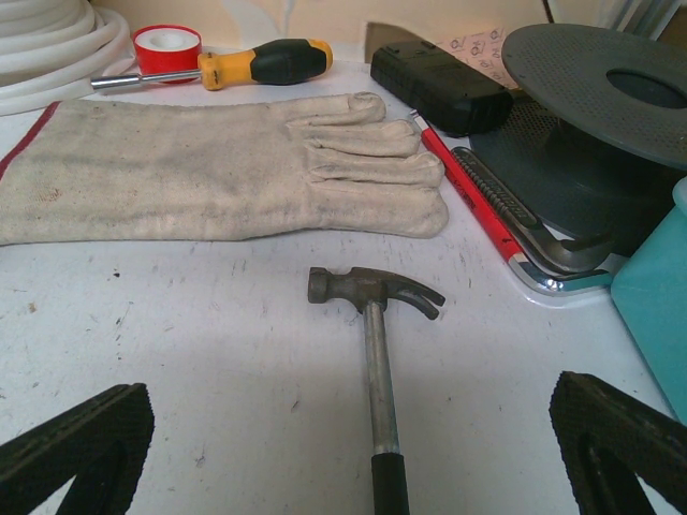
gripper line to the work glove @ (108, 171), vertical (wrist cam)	1.2 cm up.
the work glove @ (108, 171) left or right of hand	Left.
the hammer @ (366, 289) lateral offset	1.0 cm to the right.
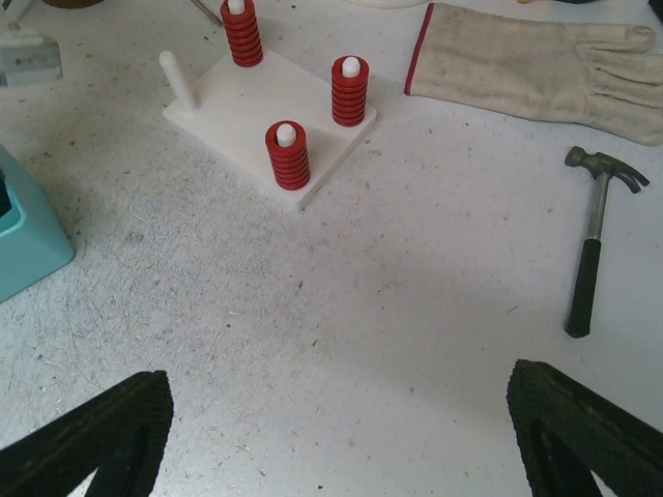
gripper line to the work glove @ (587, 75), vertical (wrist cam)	4.8 cm up.
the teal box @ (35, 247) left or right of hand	Left.
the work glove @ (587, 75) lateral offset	23.3 cm to the right.
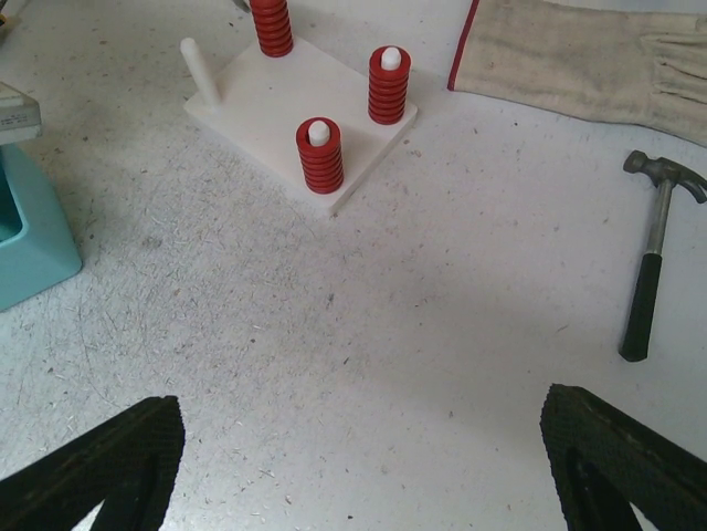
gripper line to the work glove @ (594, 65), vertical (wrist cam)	6.0 cm up.
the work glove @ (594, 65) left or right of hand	Right.
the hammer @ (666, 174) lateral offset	24.2 cm to the right.
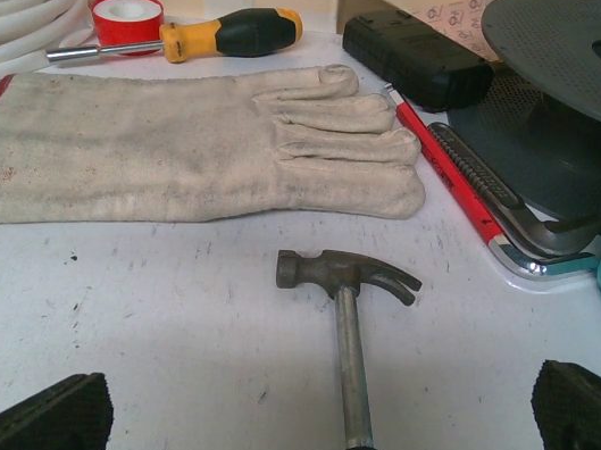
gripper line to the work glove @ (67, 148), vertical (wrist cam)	1.2 cm up.
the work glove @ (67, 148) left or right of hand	Left.
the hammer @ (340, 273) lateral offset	1.1 cm to the right.
